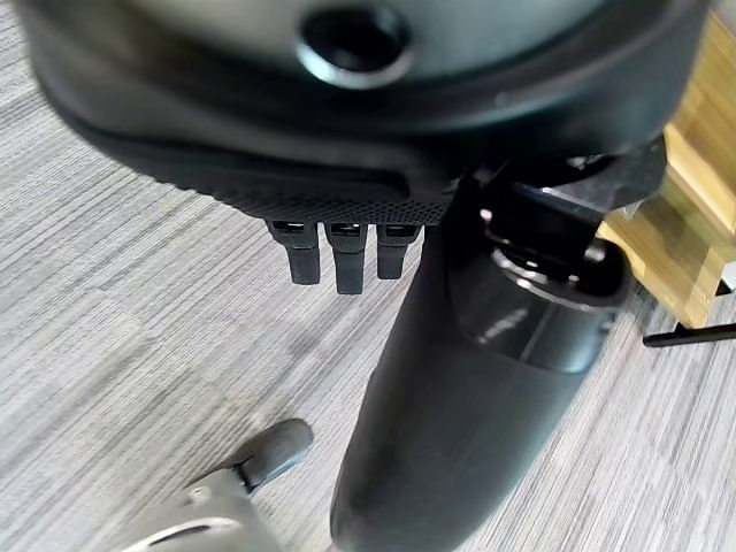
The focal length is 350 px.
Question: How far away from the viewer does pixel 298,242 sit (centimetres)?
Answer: 11.9 centimetres.

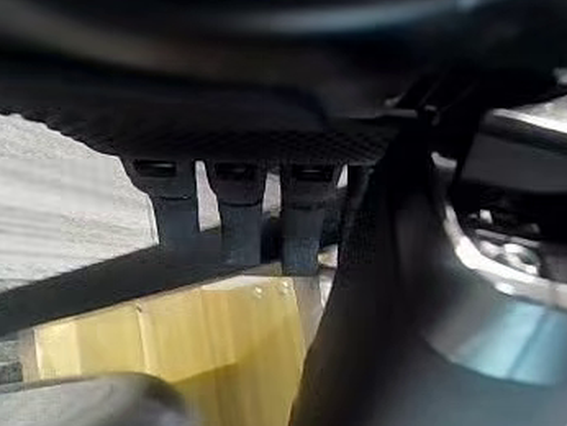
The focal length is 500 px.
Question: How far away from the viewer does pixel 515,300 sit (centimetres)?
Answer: 5.2 centimetres.

